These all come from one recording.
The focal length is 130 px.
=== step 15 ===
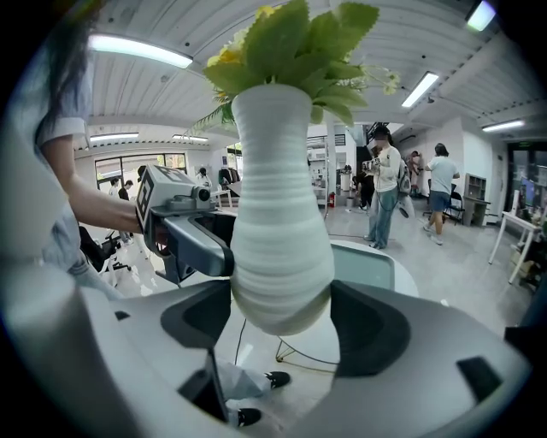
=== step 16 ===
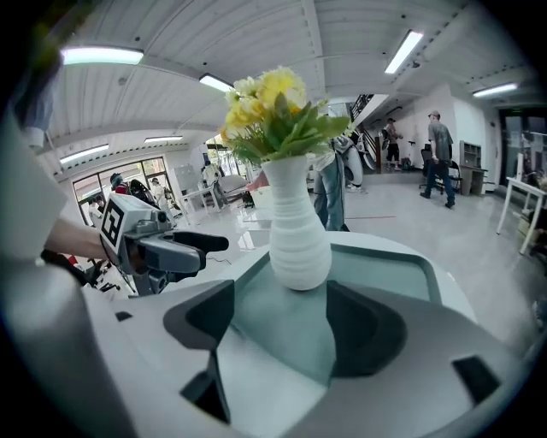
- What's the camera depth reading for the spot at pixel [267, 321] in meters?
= 0.16
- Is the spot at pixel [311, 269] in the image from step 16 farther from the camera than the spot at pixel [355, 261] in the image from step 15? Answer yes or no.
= No.
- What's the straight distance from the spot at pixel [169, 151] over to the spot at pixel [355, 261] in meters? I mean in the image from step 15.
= 6.37
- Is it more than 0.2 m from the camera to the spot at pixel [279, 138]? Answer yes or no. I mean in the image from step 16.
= No.
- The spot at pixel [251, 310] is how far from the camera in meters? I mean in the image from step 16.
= 0.18
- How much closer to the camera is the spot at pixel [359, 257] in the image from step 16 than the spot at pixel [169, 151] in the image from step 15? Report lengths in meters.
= 3.66
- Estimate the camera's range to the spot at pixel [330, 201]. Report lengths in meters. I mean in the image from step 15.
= 3.83
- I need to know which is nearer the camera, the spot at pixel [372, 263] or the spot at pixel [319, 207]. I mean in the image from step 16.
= spot at pixel [372, 263]
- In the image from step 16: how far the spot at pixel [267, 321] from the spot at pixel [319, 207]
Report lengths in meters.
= 1.44
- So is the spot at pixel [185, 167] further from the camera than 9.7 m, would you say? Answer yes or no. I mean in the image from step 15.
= No.
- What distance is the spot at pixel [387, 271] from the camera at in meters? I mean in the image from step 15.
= 0.33
